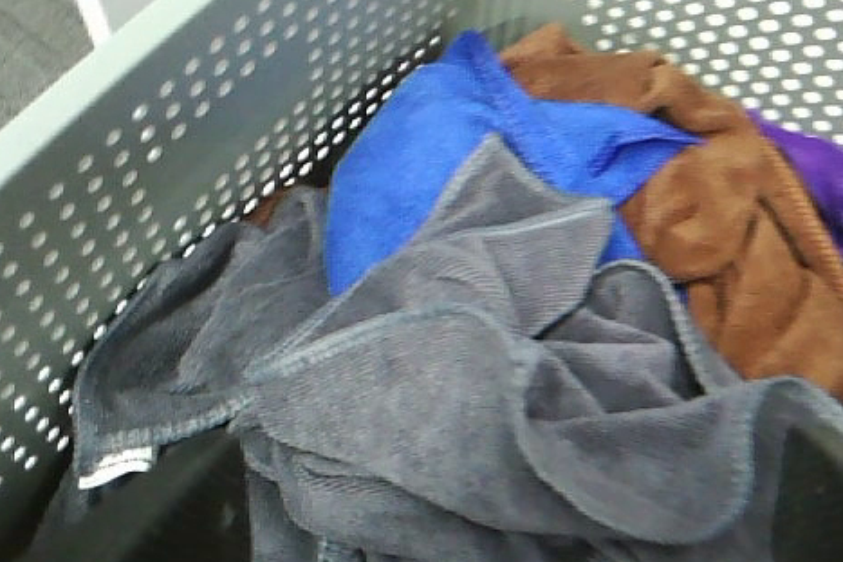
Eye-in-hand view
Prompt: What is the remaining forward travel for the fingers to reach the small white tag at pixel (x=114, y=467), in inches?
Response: 5.1 inches.

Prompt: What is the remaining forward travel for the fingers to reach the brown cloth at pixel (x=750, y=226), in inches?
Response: 8.9 inches.

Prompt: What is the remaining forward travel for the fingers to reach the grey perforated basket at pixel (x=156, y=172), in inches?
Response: 6.1 inches.

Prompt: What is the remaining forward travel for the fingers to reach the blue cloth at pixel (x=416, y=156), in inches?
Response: 8.5 inches.

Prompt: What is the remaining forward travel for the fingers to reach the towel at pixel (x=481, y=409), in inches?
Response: 4.5 inches.

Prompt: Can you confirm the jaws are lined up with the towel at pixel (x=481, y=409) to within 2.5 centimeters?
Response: No.

